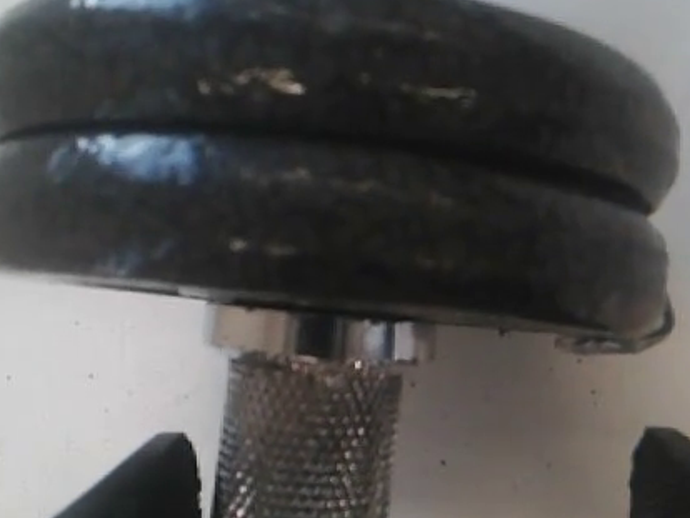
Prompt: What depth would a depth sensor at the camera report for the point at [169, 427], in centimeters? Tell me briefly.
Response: About 18.1 cm.

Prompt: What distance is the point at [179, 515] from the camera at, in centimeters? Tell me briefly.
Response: 11.0 cm or so.

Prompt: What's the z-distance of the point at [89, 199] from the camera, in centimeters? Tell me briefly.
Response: 7.2 cm.

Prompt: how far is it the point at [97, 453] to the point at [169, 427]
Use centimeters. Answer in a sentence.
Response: The distance is about 2.0 cm.

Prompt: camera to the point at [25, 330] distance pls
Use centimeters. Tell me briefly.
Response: Approximately 20.2 cm.

